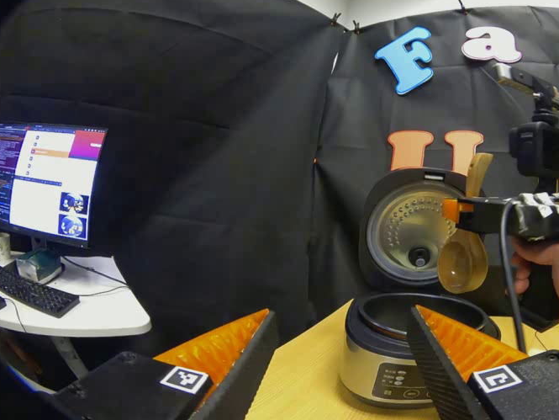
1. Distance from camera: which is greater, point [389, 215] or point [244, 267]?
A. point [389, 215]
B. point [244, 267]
B.
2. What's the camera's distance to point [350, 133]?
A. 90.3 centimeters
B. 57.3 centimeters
A.
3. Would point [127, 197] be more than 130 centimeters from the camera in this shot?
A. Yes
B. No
B.
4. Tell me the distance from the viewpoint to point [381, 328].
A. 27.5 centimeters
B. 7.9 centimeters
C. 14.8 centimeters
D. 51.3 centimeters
A.
